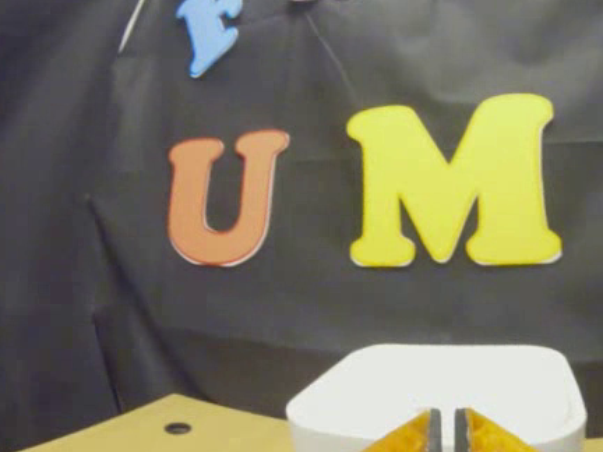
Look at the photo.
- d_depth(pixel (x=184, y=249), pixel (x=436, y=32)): 25 centimetres
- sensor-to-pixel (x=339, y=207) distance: 78 centimetres
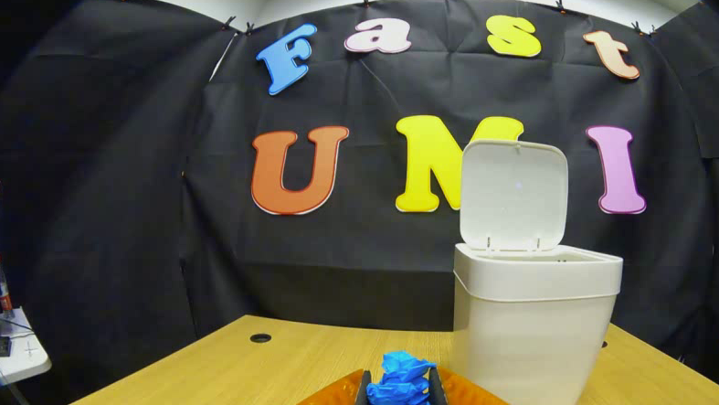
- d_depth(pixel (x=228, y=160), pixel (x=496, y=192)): 39 centimetres
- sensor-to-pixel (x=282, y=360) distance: 52 centimetres
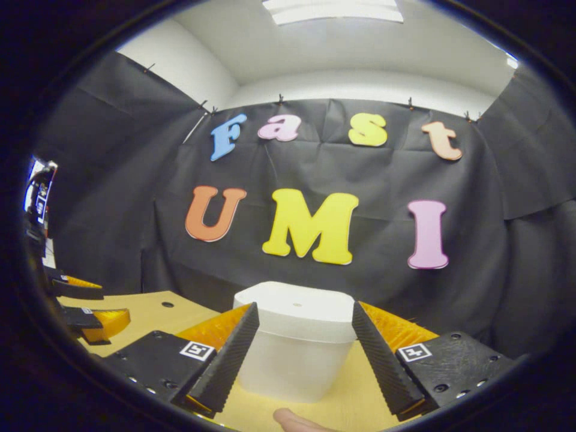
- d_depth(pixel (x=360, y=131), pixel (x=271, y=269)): 11 centimetres
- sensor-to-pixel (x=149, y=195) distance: 91 centimetres
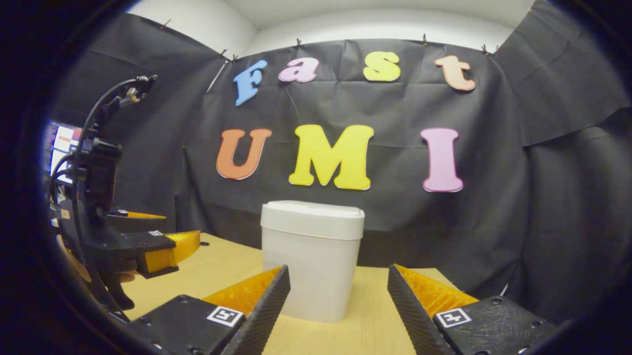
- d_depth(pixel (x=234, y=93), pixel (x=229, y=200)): 15 centimetres
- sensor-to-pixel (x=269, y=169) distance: 92 centimetres
